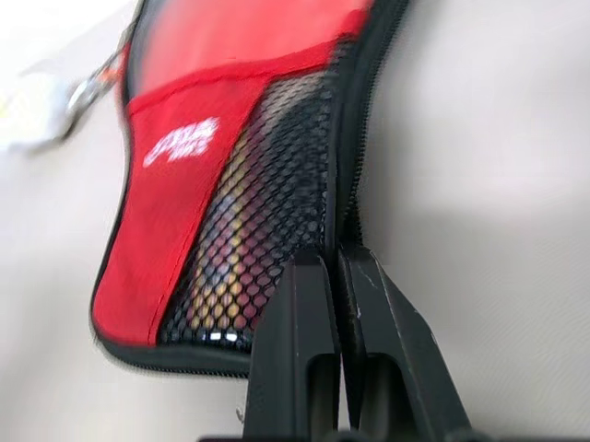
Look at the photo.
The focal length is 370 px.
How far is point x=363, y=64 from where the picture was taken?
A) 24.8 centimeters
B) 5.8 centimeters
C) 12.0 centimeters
C

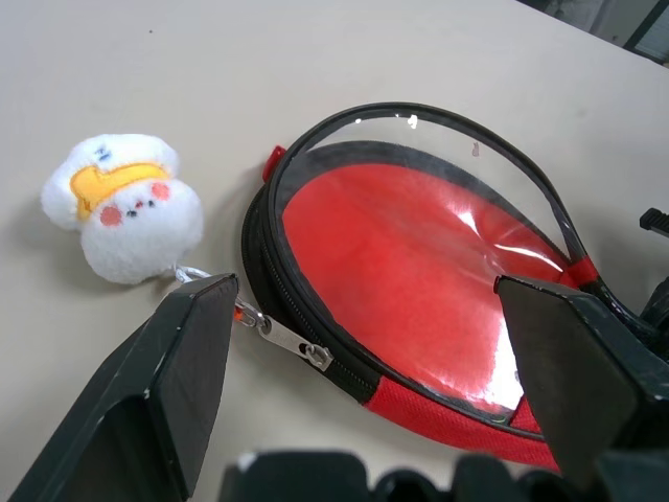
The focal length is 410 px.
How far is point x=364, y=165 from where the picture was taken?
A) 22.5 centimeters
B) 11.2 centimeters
A

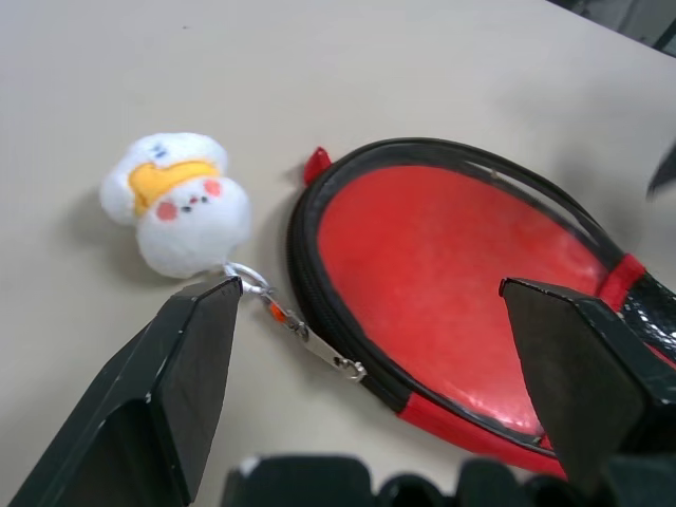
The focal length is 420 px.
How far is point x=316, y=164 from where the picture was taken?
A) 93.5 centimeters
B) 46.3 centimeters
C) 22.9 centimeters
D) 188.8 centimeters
C

